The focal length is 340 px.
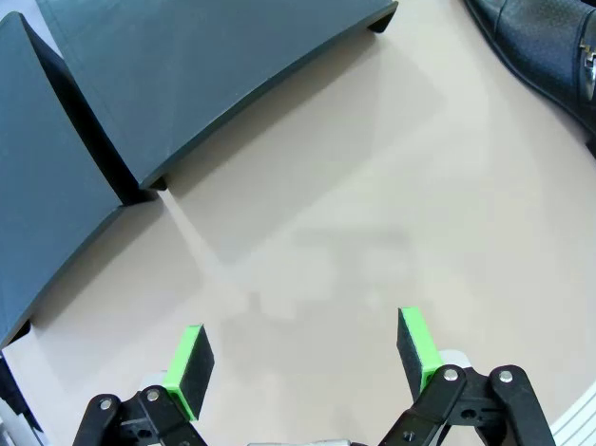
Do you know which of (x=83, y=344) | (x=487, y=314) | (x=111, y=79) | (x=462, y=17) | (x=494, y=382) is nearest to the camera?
(x=494, y=382)

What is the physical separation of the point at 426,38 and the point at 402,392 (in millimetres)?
287

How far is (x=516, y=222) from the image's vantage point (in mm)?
227

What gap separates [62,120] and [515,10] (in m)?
0.368

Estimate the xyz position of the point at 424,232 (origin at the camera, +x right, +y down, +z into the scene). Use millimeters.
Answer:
(91, 7, 237)

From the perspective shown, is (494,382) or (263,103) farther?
(263,103)

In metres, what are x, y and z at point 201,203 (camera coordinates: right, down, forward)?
(-0.076, -0.015, 0.265)

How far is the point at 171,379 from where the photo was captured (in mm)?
108

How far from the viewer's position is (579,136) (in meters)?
0.223

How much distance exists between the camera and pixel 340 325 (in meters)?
0.239

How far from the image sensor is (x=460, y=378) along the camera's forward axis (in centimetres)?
9.0

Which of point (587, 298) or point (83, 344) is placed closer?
point (587, 298)

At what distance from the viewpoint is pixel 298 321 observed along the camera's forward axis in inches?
9.61

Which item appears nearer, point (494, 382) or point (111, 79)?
point (494, 382)

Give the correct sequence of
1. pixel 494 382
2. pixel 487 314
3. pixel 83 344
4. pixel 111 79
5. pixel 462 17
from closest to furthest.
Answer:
pixel 494 382 < pixel 111 79 < pixel 487 314 < pixel 462 17 < pixel 83 344

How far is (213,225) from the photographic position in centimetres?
26.2

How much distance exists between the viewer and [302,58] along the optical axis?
202 millimetres

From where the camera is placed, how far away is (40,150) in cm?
20.5

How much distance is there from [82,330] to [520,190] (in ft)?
1.311

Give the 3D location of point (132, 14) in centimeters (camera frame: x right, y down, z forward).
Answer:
(-11.9, -15.1, 19.8)

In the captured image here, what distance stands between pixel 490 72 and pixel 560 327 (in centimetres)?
21.9

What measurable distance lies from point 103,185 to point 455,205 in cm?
24.9
